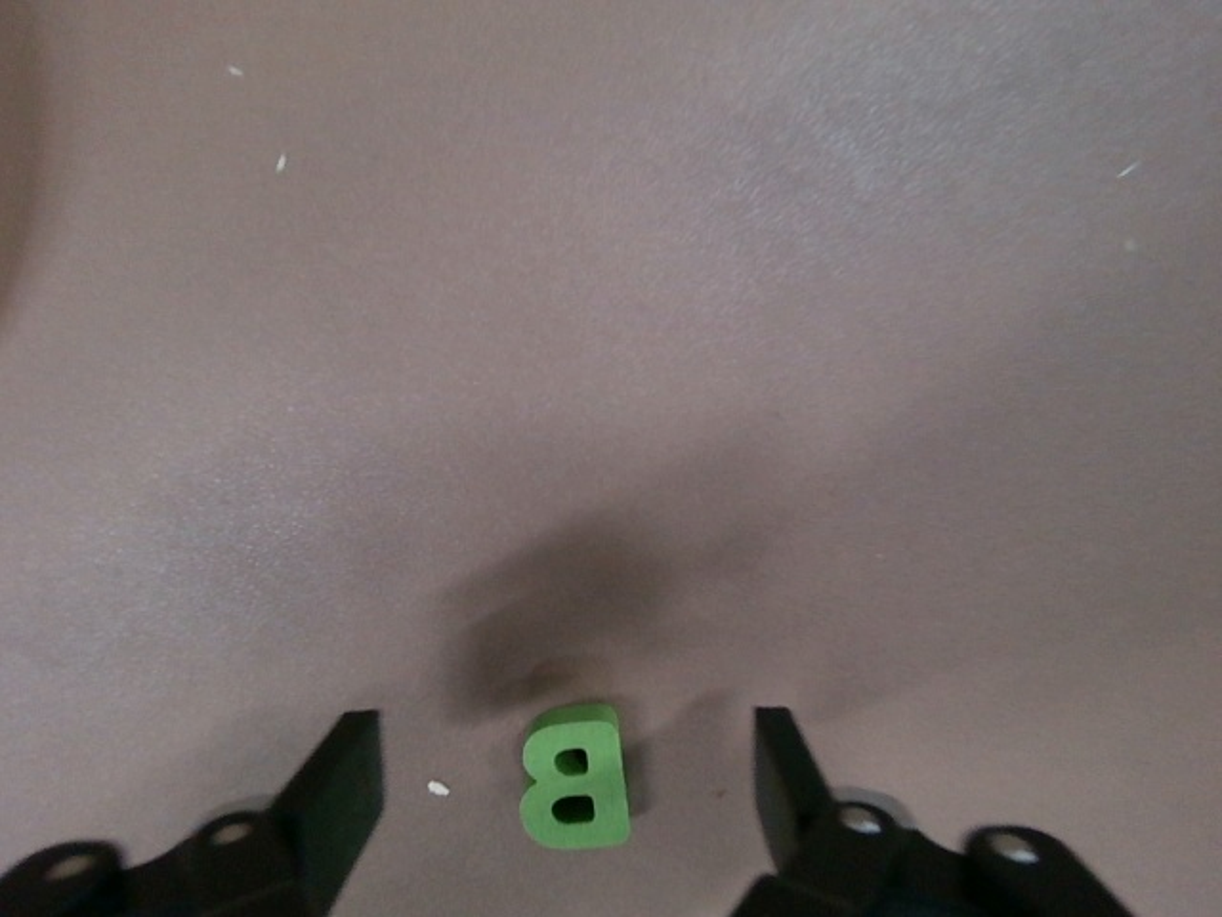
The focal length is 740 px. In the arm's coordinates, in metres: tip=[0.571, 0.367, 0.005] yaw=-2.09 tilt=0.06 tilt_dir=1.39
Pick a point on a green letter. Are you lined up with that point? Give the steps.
Green letter: at (575, 803)
Where the gripper would land: (567, 728)
Offset right in the picture ~ 0.000 m
Offset up in the picture ~ -0.023 m
Picture right, in the arm's axes = (cos(yaw), sin(yaw)) = (cos(-2.09), sin(-2.09)) = (-0.496, -0.868)
Picture up, in the arm's axes = (-sin(yaw), cos(yaw)) = (0.868, -0.496)
Move = offset right * picture right + offset up * picture up = 0.000 * (-0.496, -0.868) + (-0.023) * (0.868, -0.496) = (-0.020, 0.011) m
New position = tip + move = (0.571, 0.367) + (-0.020, 0.011) = (0.551, 0.378) m
Distance to move = sqrt((-0.020)**2 + 0.011**2) = 0.023 m
Lined up (within 0.02 m)? 0.023 >= 0.02, so no
